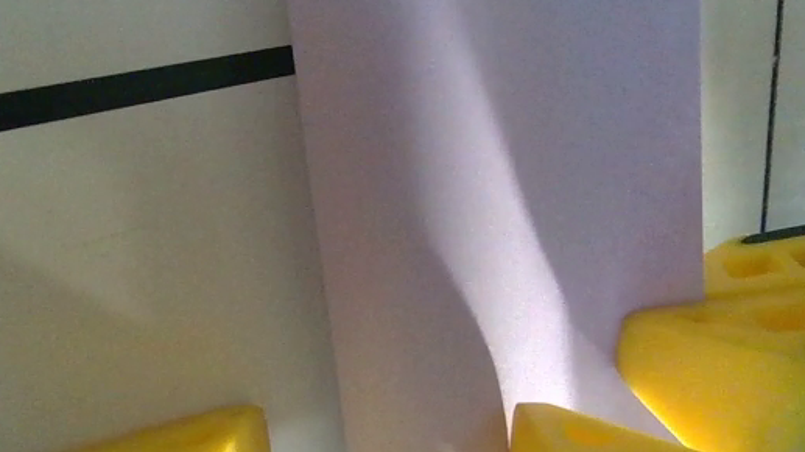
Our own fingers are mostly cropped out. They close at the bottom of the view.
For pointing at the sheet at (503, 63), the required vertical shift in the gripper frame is up.
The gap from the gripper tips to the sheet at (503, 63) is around 6 cm.
